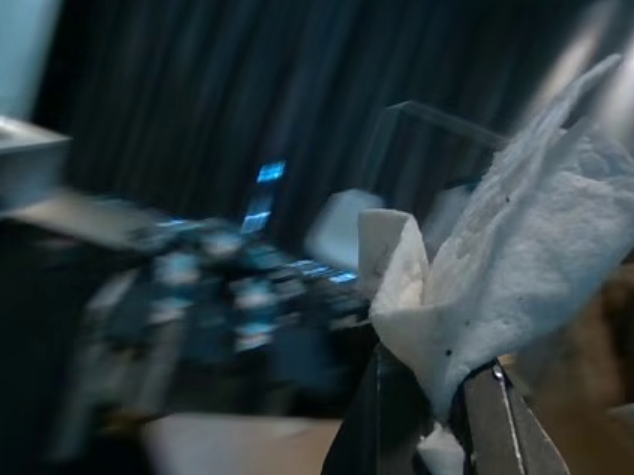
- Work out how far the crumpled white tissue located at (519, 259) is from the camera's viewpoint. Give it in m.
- 0.082 m.
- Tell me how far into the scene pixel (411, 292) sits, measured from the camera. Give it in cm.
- 8.9 cm.
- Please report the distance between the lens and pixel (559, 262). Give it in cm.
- 8.4 cm.
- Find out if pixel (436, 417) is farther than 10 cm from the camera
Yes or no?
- No.
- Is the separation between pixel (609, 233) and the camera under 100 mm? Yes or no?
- Yes.
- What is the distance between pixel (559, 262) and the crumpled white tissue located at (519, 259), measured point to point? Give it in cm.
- 0.7 cm.
